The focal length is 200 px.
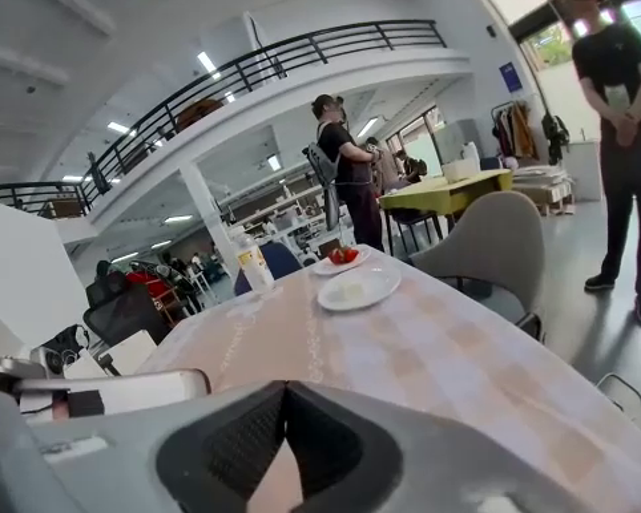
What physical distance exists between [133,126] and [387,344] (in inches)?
179.68

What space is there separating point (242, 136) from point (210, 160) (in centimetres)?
78.2

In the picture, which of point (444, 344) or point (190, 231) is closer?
point (444, 344)

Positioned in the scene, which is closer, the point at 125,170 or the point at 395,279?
the point at 395,279

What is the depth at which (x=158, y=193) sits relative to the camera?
113.23 inches

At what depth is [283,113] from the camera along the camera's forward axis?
2.62 m

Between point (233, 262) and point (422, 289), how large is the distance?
9.906 ft

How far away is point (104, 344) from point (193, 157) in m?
2.74

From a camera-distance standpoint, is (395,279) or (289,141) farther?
(289,141)

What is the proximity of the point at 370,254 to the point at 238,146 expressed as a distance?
363.9cm

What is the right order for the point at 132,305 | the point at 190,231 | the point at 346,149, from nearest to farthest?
the point at 132,305
the point at 346,149
the point at 190,231

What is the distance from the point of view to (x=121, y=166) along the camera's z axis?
2475mm

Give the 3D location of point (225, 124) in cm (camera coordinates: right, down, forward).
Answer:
(-129.4, -196.3, 248.0)

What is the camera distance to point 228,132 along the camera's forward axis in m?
2.52

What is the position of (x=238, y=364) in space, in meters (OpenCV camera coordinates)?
(-0.121, 0.164, 0.261)

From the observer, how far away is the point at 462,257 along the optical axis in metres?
0.62

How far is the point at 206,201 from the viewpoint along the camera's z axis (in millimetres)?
2665

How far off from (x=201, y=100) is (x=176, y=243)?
11.218 feet

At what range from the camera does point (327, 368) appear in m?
0.21

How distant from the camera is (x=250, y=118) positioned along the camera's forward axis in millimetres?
2525

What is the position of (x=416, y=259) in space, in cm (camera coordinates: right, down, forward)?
(34.6, 0.7, 70.8)

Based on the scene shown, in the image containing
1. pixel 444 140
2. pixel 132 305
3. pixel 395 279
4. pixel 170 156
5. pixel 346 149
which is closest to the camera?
pixel 395 279

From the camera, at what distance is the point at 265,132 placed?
3.14 metres
